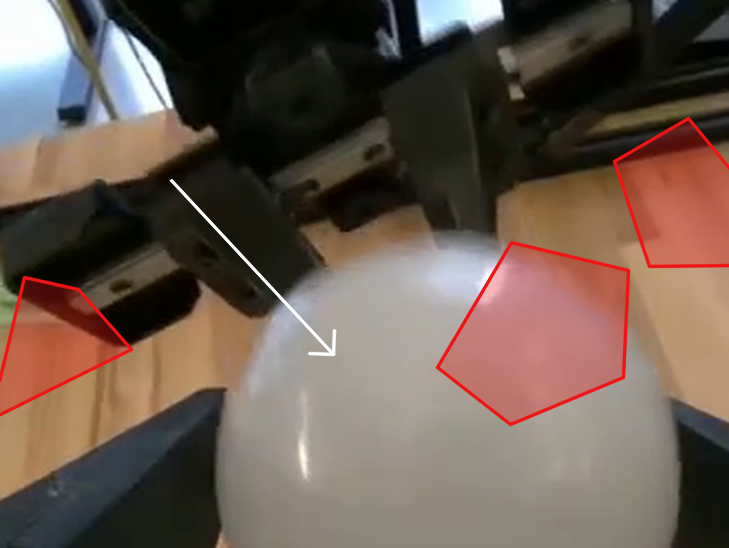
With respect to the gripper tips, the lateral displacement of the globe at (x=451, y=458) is 0.1 centimetres right.
